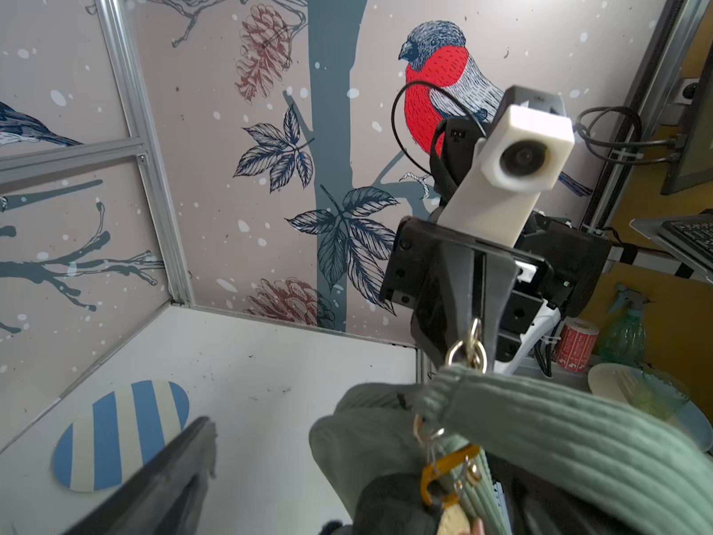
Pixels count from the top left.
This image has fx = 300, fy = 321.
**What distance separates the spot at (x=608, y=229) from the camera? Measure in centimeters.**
59.9 cm.

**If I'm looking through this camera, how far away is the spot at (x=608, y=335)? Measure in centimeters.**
76.6 cm.

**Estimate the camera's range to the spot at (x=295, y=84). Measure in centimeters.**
61.6 cm.

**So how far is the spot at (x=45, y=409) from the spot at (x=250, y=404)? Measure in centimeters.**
40.9 cm.

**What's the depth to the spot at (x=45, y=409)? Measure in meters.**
0.612 m.

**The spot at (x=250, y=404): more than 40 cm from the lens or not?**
Yep.

